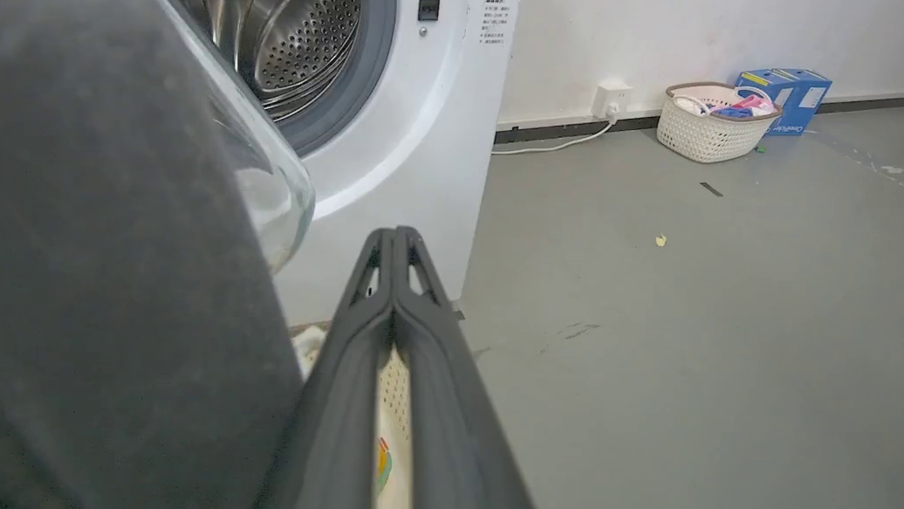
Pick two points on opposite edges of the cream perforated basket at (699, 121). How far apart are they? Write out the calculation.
Actual size ≈ 28.3 cm
Edge pixels: (660, 116), (767, 130)
Size in the image = √((767 − 660)² + (130 − 116)²) = 108 px
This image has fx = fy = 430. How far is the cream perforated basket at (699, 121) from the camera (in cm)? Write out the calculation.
Depth = focal length × actual size ÷ size in the image = 430 × 28.3 ÷ 108 = 112.7 cm
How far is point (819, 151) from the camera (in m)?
1.27
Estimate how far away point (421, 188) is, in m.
0.54
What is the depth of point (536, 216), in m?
0.95
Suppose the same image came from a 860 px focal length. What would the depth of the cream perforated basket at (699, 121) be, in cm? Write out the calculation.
Depth = focal length × actual size ÷ size in the image = 860 × 28.3 ÷ 108 = 225.4 cm
